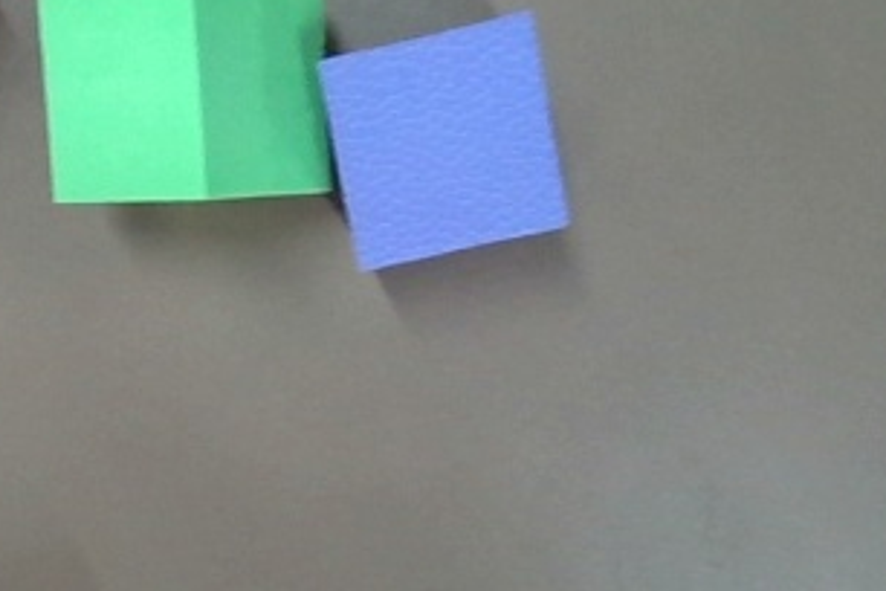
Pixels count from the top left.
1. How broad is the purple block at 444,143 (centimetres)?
Approximately 6.0 centimetres.
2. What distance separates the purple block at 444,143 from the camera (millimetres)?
Approximately 313 millimetres.
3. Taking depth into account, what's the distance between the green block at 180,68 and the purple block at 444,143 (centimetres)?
Approximately 7.5 centimetres.
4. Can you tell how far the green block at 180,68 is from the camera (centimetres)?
Approximately 29.8 centimetres.
